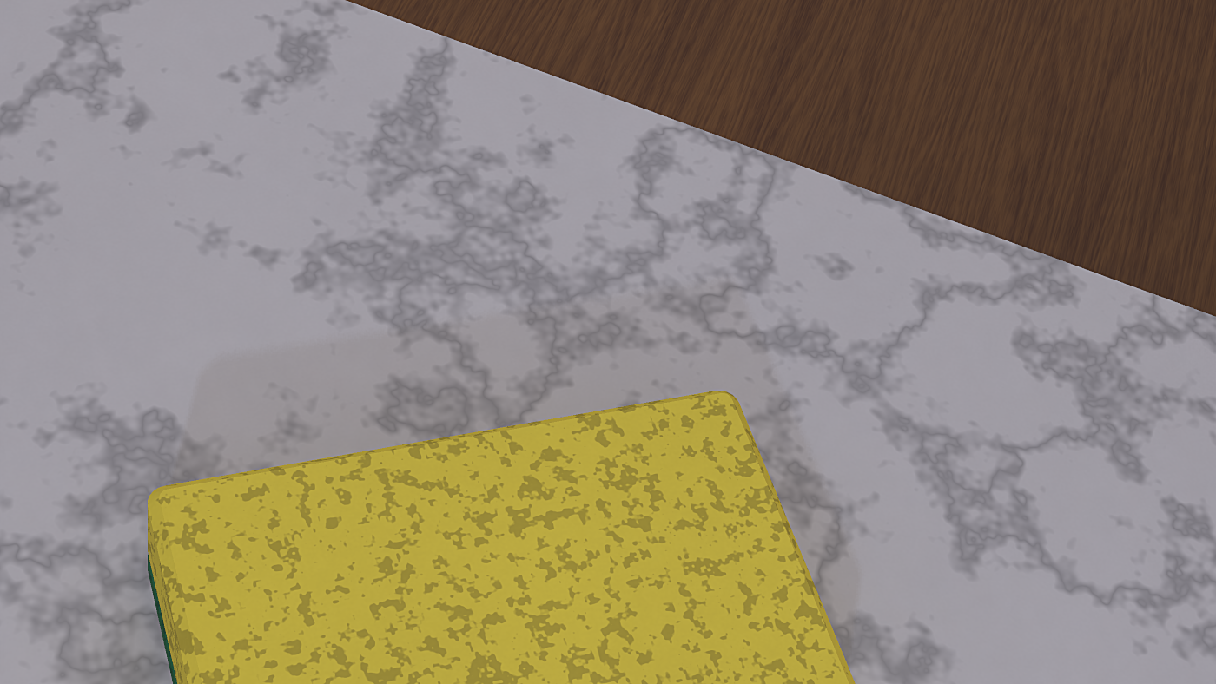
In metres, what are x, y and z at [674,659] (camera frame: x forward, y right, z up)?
(0.365, 0.011, -0.055)

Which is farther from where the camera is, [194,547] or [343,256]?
[343,256]

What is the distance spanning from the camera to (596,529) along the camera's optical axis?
1.240ft

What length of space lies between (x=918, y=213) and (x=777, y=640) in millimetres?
134

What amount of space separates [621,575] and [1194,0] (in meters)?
1.417

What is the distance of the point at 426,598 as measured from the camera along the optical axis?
364 mm

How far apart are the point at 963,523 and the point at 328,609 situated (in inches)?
5.31

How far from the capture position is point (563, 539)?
37.5cm

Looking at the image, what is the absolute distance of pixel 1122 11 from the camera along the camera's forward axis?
5.428ft

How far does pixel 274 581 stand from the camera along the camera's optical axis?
36.1cm

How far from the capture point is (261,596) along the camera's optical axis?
359mm

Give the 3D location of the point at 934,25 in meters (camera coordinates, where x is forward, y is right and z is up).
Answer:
(1.609, 0.247, 0.240)

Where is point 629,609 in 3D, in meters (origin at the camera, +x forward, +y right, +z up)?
(0.369, 0.004, -0.047)

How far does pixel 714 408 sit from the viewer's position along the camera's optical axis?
398 millimetres

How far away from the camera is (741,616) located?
372 mm

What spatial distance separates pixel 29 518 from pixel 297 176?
9.8 cm

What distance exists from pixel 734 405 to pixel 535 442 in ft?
0.130

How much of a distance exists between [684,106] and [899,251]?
106.2cm

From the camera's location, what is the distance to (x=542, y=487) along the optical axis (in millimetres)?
381

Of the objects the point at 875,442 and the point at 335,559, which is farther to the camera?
the point at 875,442

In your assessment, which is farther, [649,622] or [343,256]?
[343,256]
